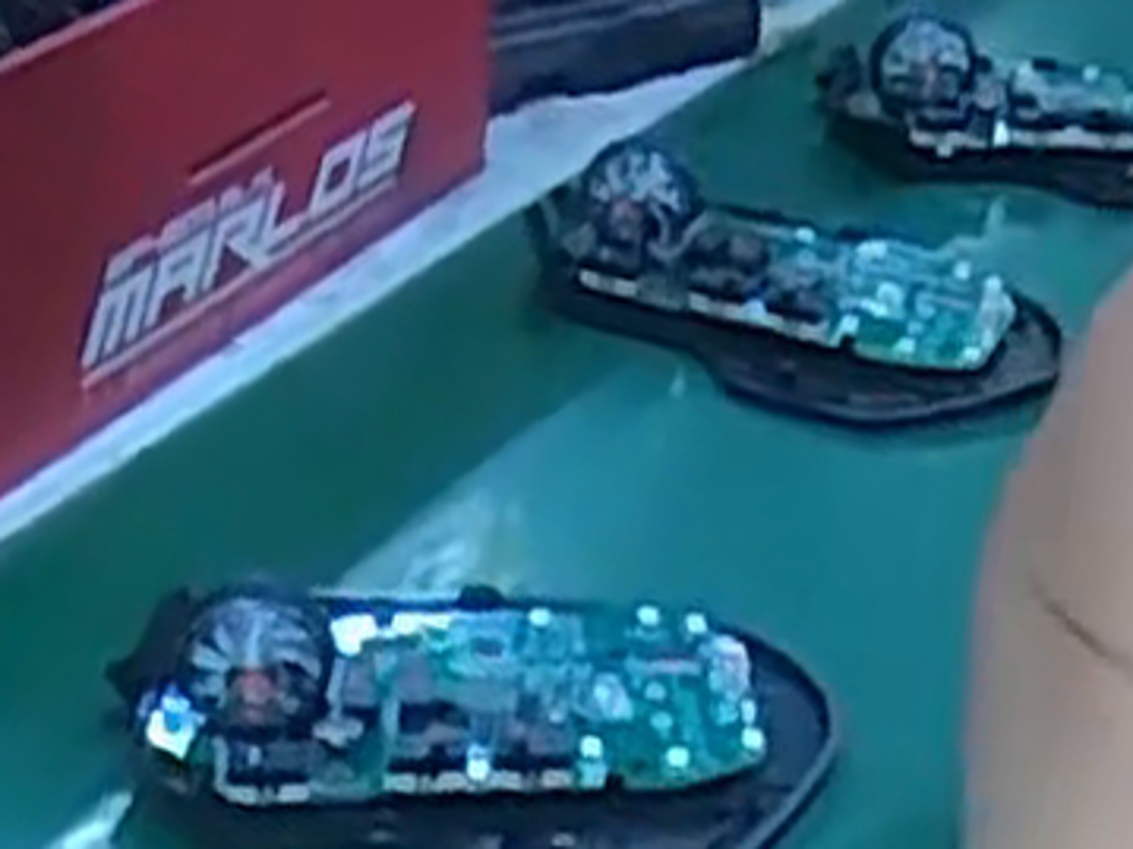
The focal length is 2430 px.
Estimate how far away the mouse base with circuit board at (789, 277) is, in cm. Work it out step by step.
Opposite edges: (533, 207), (1046, 397)
True size ≈ 11.9 cm
Size in the image = √((1046 − 533)² + (397 − 207)²) = 547 px
Depth = focal length × true size / size in the image = 2430 × 11.9 / 547 = 52.9 cm
